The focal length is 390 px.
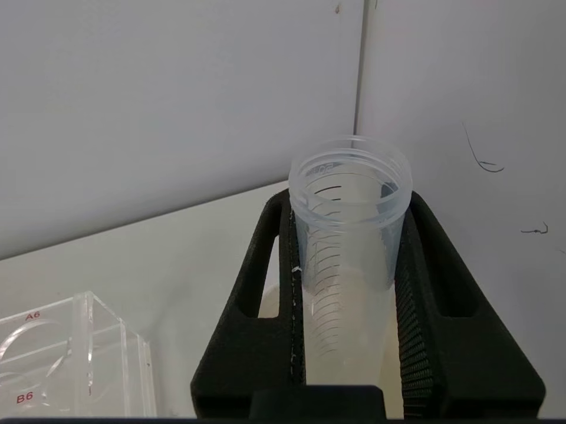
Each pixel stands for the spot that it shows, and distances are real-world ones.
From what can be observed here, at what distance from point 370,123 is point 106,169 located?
194 millimetres

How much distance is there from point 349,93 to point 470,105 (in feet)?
0.420

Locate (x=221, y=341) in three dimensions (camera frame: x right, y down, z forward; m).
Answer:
(-0.012, 0.026, 0.077)

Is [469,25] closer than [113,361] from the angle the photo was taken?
Yes

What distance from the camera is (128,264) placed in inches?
11.03

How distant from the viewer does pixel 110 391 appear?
194mm

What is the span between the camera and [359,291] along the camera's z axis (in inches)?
4.45

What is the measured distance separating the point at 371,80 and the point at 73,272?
249mm

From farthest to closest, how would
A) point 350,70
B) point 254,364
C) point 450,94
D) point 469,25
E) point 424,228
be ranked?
point 350,70, point 450,94, point 469,25, point 424,228, point 254,364

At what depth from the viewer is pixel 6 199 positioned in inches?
10.60

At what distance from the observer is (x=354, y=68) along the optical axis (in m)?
0.277

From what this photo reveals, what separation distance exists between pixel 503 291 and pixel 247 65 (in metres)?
0.202

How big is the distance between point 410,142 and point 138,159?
0.186 metres

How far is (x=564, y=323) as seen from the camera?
155 millimetres

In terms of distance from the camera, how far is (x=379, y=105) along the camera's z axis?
26.7 cm

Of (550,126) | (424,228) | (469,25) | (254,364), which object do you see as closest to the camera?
(254,364)

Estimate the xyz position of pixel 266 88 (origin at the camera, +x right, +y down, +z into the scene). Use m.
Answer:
(-0.011, -0.085, 0.267)

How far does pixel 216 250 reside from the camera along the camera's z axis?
11.04 inches

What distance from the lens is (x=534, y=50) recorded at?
0.440ft

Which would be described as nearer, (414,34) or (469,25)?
(469,25)

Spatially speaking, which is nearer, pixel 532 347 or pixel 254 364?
pixel 254 364

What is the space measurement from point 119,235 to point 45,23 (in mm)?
148

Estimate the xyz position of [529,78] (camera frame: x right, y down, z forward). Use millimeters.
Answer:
(94, -51, 140)
